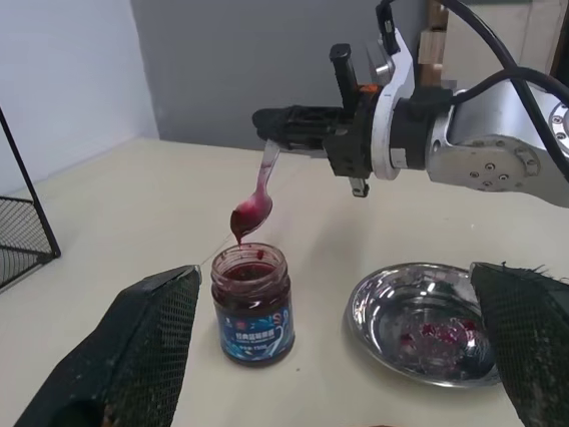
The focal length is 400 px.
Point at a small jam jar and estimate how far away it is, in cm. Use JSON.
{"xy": [251, 283], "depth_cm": 25.6}
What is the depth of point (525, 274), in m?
0.082
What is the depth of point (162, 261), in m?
0.415
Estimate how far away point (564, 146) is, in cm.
21.1
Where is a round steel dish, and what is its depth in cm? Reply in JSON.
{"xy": [412, 313], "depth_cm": 32.2}
